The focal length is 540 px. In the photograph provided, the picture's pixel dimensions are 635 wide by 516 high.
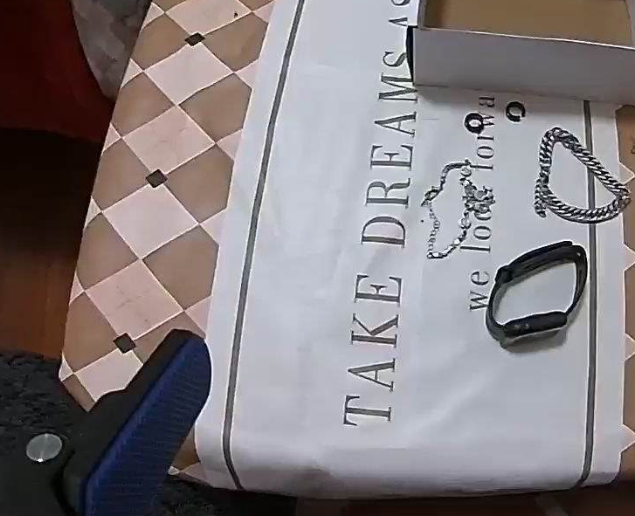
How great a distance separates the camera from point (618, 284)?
31.0cm

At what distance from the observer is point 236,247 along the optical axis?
0.362 metres

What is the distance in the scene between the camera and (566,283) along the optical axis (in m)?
0.317

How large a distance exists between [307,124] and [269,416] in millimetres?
201

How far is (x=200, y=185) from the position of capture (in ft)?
1.238

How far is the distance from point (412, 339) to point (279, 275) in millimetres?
95

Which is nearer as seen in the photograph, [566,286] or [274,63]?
[566,286]

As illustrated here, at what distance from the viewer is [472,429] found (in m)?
0.309

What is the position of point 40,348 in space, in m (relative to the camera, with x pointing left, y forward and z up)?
(0.507, 0.875, -0.177)

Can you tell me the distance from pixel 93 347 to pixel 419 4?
1.070 feet

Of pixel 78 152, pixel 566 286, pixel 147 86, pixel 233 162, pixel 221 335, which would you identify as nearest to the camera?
pixel 566 286

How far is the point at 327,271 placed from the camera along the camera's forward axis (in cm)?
34.7

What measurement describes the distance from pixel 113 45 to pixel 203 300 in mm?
332

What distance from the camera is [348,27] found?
0.389 metres

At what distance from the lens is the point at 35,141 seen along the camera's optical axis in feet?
3.176

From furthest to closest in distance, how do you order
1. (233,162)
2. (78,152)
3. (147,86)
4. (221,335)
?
(78,152) > (147,86) > (233,162) > (221,335)

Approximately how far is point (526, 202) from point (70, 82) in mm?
538

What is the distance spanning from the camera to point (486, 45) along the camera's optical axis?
302mm

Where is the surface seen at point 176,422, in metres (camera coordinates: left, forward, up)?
(0.030, 0.106, -0.034)

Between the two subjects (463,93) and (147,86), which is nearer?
(463,93)

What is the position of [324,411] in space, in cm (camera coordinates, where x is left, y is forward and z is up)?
(-0.2, 32.8, -9.6)

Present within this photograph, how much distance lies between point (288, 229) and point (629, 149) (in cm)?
24.6

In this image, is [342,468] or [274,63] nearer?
[342,468]
